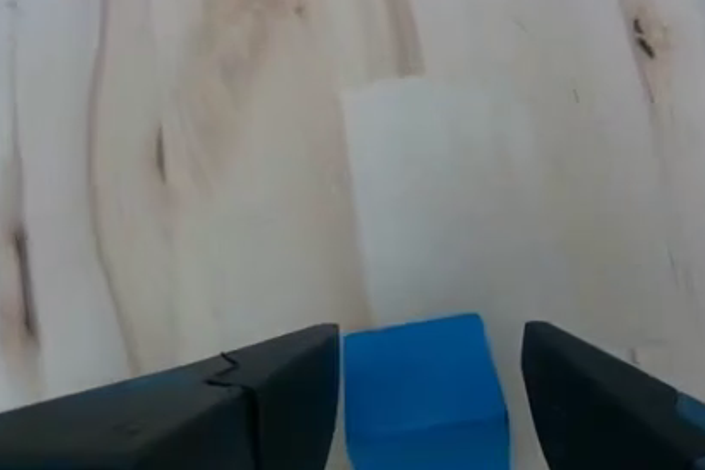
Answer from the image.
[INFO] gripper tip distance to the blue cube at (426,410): 1.3 cm
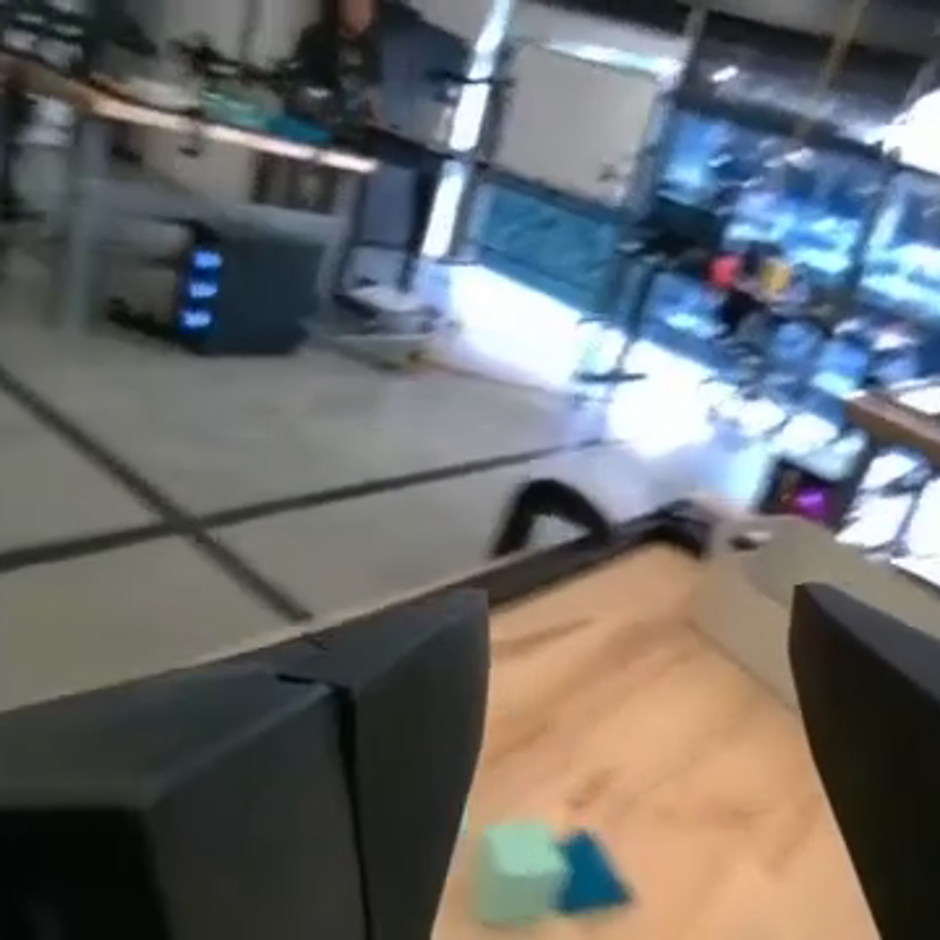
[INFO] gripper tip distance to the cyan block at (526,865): 28.4 cm
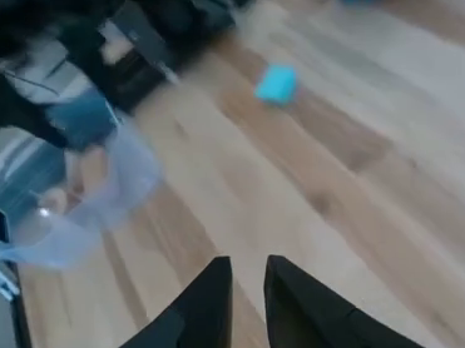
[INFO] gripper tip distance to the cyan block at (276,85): 31.6 cm
